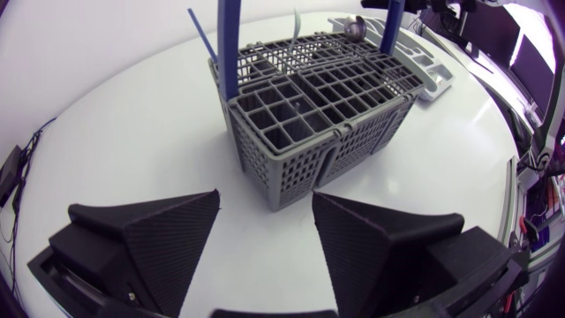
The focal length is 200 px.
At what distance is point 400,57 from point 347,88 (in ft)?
1.331

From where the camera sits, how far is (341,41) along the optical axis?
233 millimetres

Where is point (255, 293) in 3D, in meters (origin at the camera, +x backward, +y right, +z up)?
(-0.163, -0.019, -0.153)

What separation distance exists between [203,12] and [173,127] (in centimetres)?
40.5

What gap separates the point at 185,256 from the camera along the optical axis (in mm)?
70

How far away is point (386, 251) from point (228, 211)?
202 mm

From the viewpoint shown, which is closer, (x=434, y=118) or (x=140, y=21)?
(x=434, y=118)

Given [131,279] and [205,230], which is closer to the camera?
[131,279]

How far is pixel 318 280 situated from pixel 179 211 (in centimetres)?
17.6

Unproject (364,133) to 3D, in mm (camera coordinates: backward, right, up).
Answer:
(-181, 88, 10)

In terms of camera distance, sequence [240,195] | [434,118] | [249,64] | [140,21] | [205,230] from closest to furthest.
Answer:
[205,230] < [249,64] < [240,195] < [434,118] < [140,21]

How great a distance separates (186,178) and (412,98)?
0.934 feet

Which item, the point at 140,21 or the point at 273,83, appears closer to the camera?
the point at 273,83

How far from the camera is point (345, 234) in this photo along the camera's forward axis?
0.066 meters

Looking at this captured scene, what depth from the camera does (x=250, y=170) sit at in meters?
0.215

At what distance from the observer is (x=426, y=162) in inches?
10.27

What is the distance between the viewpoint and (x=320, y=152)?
0.155 meters

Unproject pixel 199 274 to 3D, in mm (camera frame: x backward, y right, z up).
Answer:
(-171, -80, -140)

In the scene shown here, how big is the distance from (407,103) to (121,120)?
0.458 metres

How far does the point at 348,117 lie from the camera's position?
0.155m

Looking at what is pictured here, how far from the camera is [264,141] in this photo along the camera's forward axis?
0.130 meters

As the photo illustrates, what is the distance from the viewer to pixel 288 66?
0.595ft

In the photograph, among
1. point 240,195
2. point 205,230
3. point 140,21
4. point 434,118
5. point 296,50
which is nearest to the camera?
point 205,230
